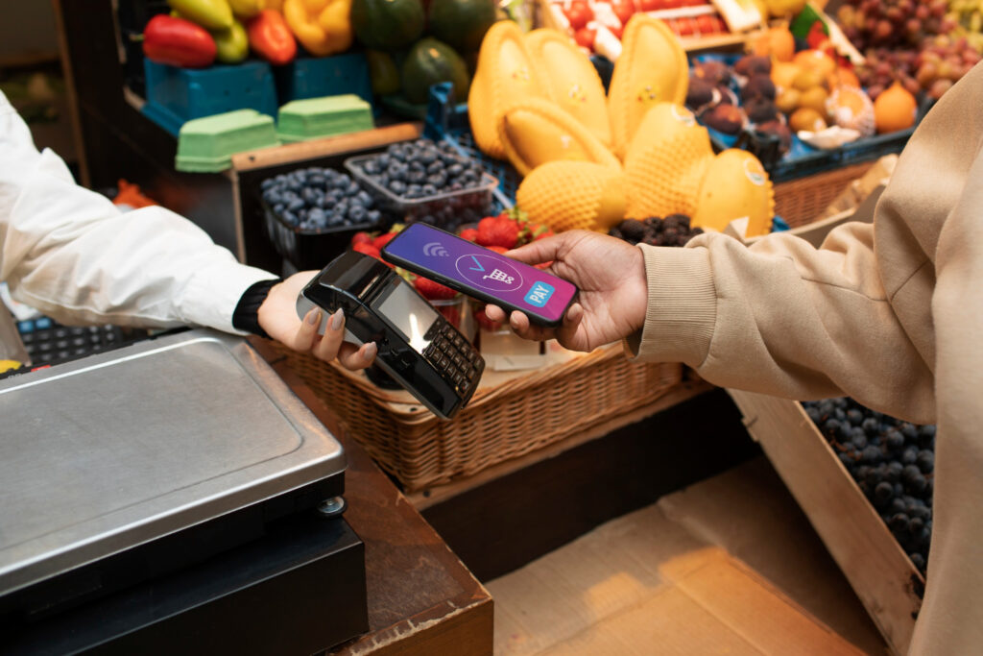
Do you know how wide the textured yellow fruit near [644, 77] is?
~0.088 meters.

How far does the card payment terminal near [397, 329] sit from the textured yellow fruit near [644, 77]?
~0.713 meters.

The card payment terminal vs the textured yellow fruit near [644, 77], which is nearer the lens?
The card payment terminal.

